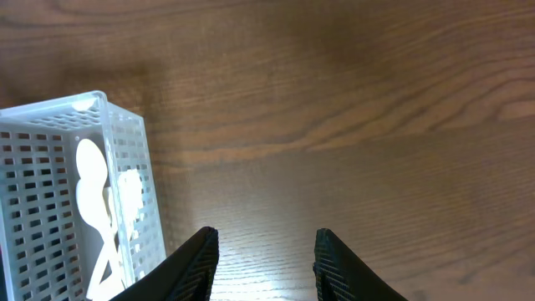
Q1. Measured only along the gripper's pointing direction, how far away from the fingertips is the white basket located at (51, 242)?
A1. 158 millimeters

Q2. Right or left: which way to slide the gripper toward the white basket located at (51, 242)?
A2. left

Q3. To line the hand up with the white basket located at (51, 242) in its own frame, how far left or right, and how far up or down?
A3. left 242 millimeters / down 151 millimeters

